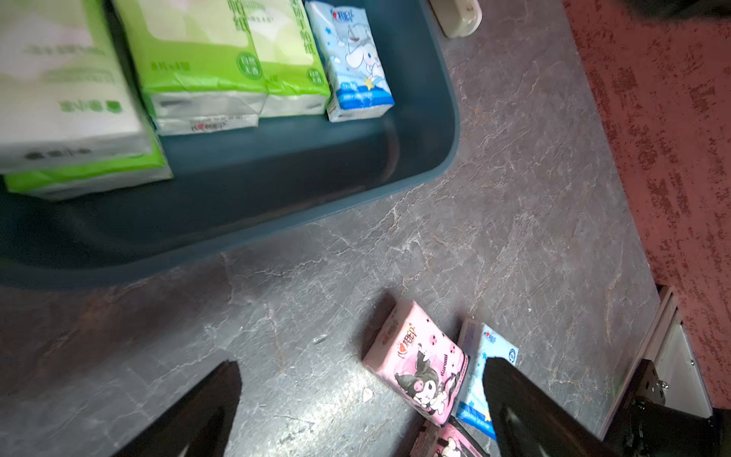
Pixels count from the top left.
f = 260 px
Vertical direction in the photo, the dark teal storage box near x=262, y=179 to the pink packet near x=417, y=360: down.
In terms of distance from the viewer, the green tissue packet near x=189, y=39 is, compared with the dark teal storage box near x=262, y=179, closer.
Carrying the dark teal storage box near x=262, y=179 to the pink packet near x=417, y=360 means a horizontal move to the right in the frame.
The vertical direction in the picture that takes the green tissue packet near x=189, y=39 to the dark teal storage box near x=262, y=179 is down.
In the frame, the pink packet near x=417, y=360 relative to the green tissue packet near x=189, y=39 is on the right.
